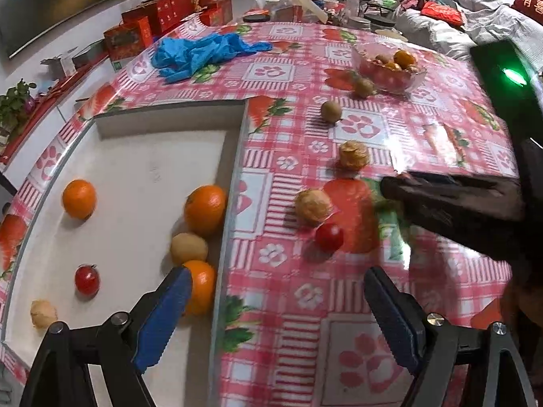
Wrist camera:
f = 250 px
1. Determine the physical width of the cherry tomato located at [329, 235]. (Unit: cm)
2.1 centimetres
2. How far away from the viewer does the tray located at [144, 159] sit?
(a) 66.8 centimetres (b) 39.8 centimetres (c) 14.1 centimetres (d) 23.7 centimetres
d
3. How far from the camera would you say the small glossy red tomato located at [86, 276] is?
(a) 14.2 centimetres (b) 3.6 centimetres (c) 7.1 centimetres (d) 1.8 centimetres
a
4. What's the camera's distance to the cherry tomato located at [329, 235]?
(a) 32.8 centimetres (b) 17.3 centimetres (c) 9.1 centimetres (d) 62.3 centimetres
b
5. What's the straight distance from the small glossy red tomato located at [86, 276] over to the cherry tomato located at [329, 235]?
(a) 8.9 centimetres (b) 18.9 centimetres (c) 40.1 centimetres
b
